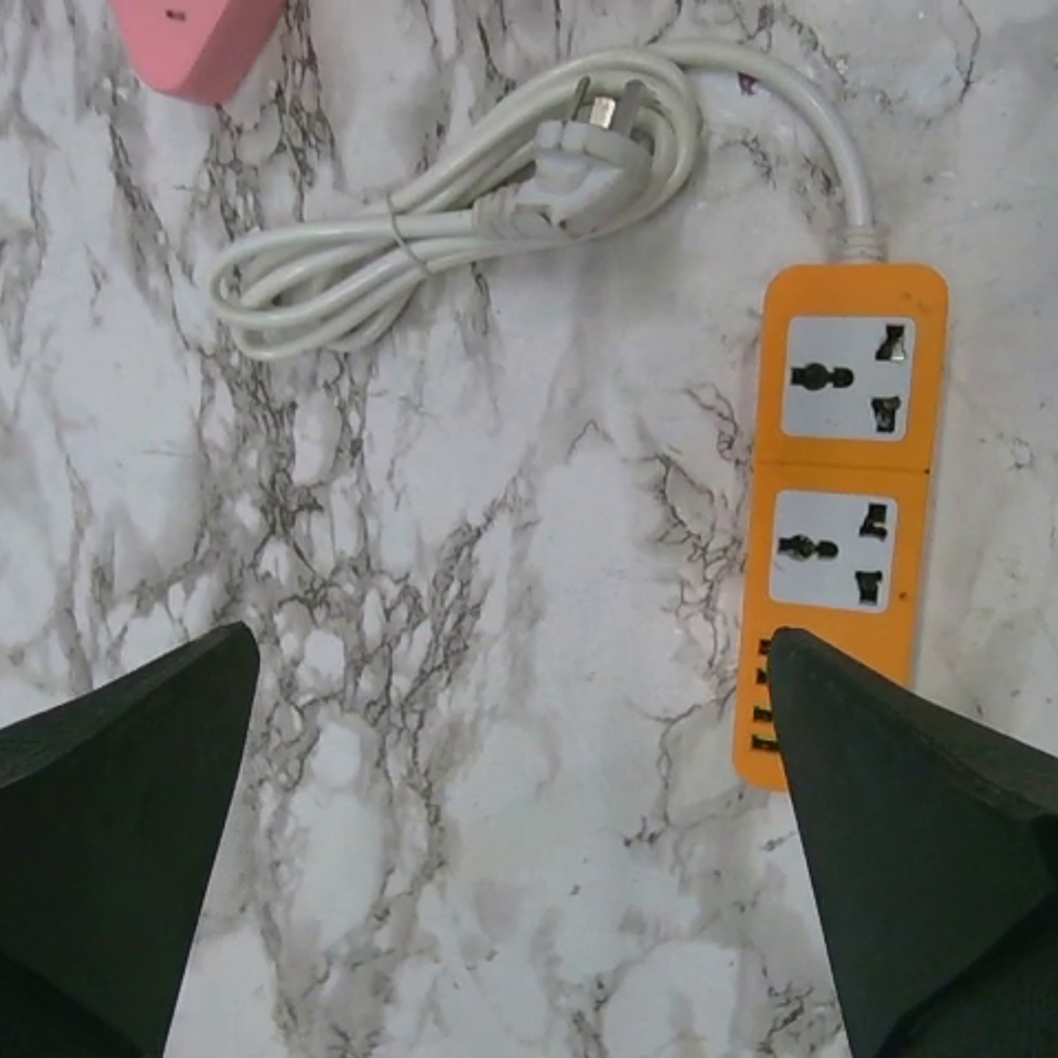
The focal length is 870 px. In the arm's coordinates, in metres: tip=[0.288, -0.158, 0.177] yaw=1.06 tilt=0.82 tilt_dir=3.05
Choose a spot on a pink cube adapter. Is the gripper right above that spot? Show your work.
Pink cube adapter: at (192, 49)
Where the gripper would land: (719, 534)
Error right in the image ≈ -0.181 m
Error up in the image ≈ 0.169 m
Image right, in the arm's axes = (cos(yaw), sin(yaw)) = (cos(1.06), sin(1.06)) = (0.489, 0.872)
Image up, in the arm's axes = (-sin(yaw), cos(yaw)) = (-0.872, 0.489)
Move = error right * image right + error up * image up = -0.181 * (0.489, 0.872) + 0.169 * (-0.872, 0.489) = (-0.236, -0.075) m
Target = tip + move = (0.288, -0.158) + (-0.236, -0.075) = (0.052, -0.233) m
Distance to move = sqrt((-0.236)^2 + (-0.075)^2) = 0.248 m
Lined up (within 0.02 m)? 0.248 >= 0.02, so no
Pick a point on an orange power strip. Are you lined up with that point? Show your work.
Orange power strip: at (854, 331)
Where the gripper would land: (719, 534)
Error right in the image ≈ 0.044 m
Error up in the image ≈ 0.063 m
Image right, in the arm's axes = (cos(yaw), sin(yaw)) = (cos(1.06), sin(1.06)) = (0.489, 0.872)
Image up, in the arm's axes = (-sin(yaw), cos(yaw)) = (-0.872, 0.489)
Move = error right * image right + error up * image up = 0.044 * (0.489, 0.872) + 0.063 * (-0.872, 0.489) = (-0.033, 0.069) m
Target = tip + move = (0.288, -0.158) + (-0.033, 0.069) = (0.255, -0.089) m
Distance to move = sqrt((-0.033)^2 + 0.069^2) = 0.076 m
Lined up (within 0.02 m)? 0.076 >= 0.02, so no
